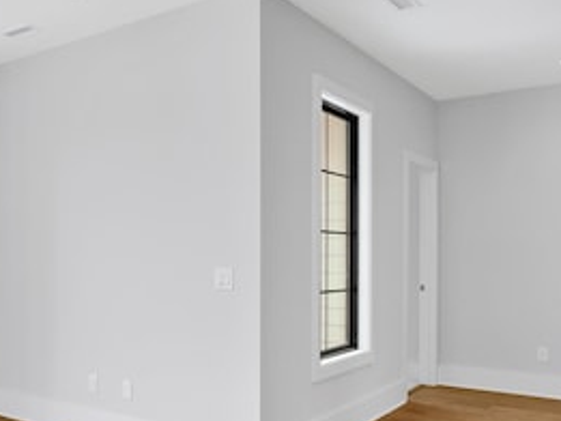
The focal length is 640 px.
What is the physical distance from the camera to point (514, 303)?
659cm

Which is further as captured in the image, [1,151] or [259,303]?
[1,151]

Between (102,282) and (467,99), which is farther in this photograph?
(467,99)

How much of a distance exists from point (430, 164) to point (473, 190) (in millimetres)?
515

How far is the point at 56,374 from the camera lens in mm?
4478

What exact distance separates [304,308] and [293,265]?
0.31 metres

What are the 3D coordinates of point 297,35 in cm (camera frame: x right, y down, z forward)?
(7, -107, 425)

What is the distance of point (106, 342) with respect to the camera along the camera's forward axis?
4253 millimetres

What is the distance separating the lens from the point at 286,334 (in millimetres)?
3945

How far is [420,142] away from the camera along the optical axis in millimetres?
6488

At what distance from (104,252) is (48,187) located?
76 centimetres

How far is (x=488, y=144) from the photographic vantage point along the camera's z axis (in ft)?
22.3

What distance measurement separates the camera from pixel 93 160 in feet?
14.5

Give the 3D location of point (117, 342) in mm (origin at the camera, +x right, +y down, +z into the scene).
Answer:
(-1105, 897, 4202)

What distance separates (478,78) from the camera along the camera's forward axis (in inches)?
246

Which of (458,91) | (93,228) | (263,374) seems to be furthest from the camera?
(458,91)

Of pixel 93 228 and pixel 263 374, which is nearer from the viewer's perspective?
pixel 263 374

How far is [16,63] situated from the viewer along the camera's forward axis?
491cm

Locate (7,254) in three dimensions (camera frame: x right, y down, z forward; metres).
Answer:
(-2.17, 0.34, 4.81)

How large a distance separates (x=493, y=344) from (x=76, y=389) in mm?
4117

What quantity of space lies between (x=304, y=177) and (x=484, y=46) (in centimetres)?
195

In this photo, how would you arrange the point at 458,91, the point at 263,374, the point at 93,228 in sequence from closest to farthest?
the point at 263,374
the point at 93,228
the point at 458,91

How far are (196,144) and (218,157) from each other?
0.61 feet
